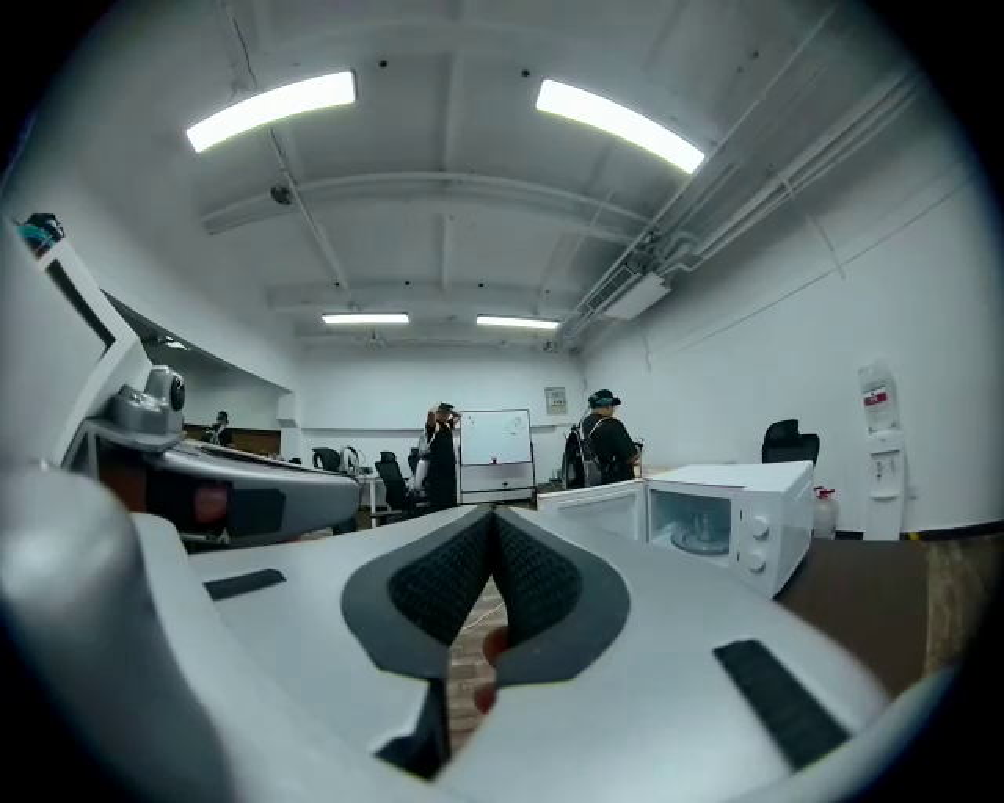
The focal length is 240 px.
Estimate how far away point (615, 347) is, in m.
3.89
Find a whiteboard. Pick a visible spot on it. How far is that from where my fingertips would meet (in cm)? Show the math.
Where the fingertips would meet: at (483, 505), depth ≈ 10.7 cm
Whiteboard: at (496, 436), depth ≈ 392.3 cm
Forward = object depth - fingertip depth = 392.3 - 10.7 = 381.6 cm
Right of the fingertips ≈ -1.4 cm
Down from the fingertips ≈ 66.2 cm
Distance = √(forward² + right² + down²) = √(381.6² + (-1.4)² + 66.2²) = 387.3 cm
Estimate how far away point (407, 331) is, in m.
4.01
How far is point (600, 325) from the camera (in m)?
4.16
